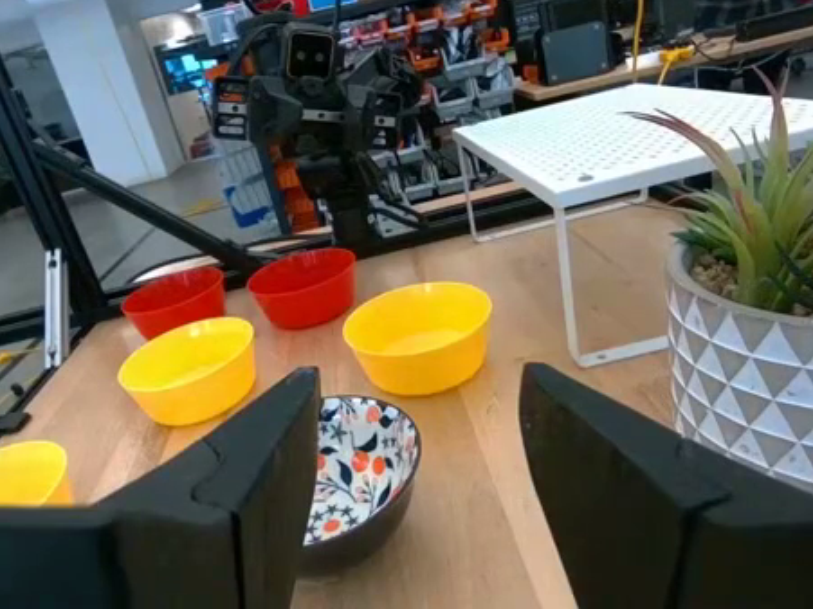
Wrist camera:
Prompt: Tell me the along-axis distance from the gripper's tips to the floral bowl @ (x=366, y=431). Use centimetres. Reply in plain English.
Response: The gripper's remaining advance to be level with the floral bowl @ (x=366, y=431) is 19.7 cm.

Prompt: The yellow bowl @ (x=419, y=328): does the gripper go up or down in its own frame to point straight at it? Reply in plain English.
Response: In the end effector's frame, the vertical direction toward the yellow bowl @ (x=419, y=328) is down.

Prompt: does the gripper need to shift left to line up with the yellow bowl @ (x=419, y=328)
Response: Nope.

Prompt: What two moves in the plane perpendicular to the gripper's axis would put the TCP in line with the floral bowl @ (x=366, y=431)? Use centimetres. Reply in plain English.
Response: The sideways and vertical offset from the gripper's axis to the floral bowl @ (x=366, y=431) is 0.7 cm left and 14.4 cm down.

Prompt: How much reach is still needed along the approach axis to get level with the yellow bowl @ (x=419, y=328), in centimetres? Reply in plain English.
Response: The fingertips would come level with the yellow bowl @ (x=419, y=328) after a forward move of 37.9 cm.

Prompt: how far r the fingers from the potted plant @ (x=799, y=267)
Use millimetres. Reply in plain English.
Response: From the end effector fingertips to the potted plant @ (x=799, y=267) it is 194 mm.

